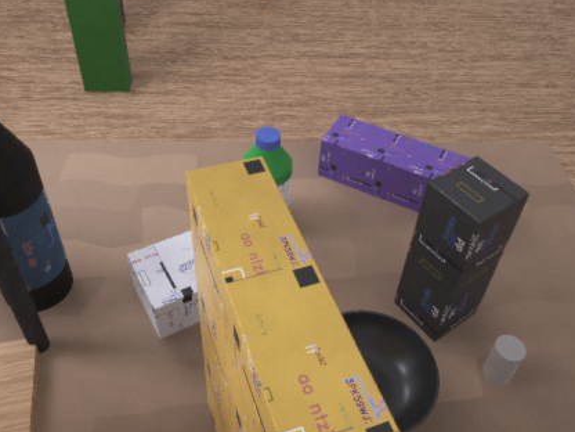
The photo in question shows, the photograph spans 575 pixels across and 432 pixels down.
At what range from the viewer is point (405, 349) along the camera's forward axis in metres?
0.636

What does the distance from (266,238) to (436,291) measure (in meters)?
0.334

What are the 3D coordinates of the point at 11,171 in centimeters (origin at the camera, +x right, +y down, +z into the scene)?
(-25.3, -4.1, 54.8)

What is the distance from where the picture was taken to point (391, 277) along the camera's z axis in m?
0.731

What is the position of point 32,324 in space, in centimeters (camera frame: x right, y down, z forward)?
(-25.6, 10.9, 60.5)

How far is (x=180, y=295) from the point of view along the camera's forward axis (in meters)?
0.631

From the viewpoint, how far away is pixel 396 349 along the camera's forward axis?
0.642 m

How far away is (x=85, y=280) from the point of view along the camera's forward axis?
0.709m

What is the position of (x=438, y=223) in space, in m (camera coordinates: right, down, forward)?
(0.149, 0.007, 0.576)

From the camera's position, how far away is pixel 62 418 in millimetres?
592

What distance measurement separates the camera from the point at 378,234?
78.1 cm

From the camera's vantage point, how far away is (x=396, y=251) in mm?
761

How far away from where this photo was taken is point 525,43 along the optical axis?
243.5 cm
